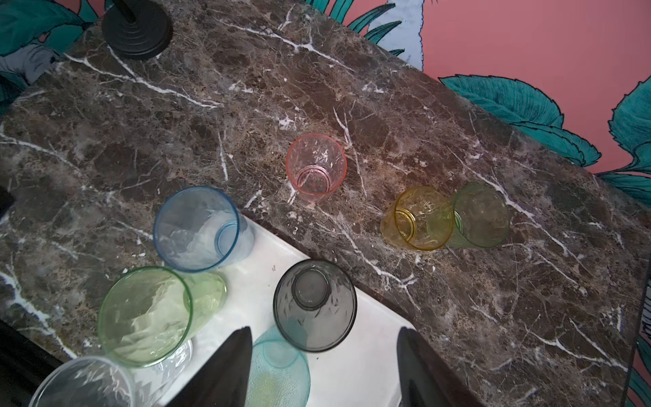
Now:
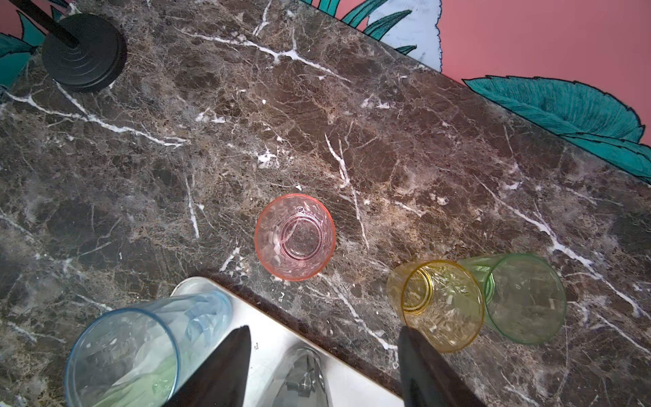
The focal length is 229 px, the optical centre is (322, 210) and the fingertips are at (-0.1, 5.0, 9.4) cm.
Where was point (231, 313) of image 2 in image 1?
[254, 239]
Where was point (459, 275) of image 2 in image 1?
[435, 201]
